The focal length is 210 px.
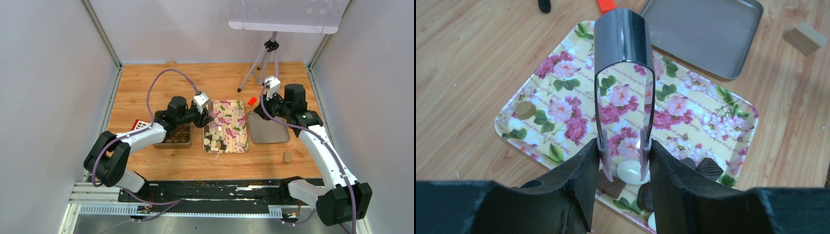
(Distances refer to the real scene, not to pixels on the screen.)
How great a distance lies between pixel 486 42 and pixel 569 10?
5.43 inches

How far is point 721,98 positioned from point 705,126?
5.2 cm

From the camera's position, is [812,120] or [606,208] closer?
[606,208]

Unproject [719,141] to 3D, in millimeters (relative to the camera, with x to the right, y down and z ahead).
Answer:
(126, 31, 286)

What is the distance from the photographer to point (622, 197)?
0.825ft

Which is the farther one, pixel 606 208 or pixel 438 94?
pixel 438 94

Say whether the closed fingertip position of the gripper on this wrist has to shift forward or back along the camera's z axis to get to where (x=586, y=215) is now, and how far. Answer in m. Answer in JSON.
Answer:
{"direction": "back", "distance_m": 0.058}

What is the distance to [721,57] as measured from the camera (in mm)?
336

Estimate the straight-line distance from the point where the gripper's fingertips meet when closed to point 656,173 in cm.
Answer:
4.1

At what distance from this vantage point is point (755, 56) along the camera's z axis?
345mm

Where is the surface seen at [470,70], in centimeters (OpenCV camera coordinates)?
(-22.3, -6.8, 29.7)

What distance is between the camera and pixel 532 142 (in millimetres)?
267

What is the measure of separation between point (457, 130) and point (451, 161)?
0.04 m

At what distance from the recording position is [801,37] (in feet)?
1.12

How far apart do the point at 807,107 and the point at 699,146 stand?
0.628ft

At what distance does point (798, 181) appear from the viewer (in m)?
0.28

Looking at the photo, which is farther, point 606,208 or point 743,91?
point 743,91

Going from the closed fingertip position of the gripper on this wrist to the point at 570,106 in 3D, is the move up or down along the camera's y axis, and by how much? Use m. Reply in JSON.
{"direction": "up", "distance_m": 0.035}

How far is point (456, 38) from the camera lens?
313 millimetres

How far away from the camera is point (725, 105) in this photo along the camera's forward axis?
0.31m

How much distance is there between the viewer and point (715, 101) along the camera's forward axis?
0.31 metres

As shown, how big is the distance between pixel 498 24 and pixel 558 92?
0.513 ft

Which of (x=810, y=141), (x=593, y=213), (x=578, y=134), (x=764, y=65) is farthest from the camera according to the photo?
(x=764, y=65)

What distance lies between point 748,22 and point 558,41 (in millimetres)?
325

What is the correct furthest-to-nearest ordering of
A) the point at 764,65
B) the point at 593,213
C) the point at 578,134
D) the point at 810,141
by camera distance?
the point at 764,65 → the point at 810,141 → the point at 578,134 → the point at 593,213

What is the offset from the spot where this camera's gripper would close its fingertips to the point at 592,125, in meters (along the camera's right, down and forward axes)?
(-0.043, -0.009, 0.129)

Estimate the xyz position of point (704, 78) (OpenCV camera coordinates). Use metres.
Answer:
(0.112, -0.059, 0.303)
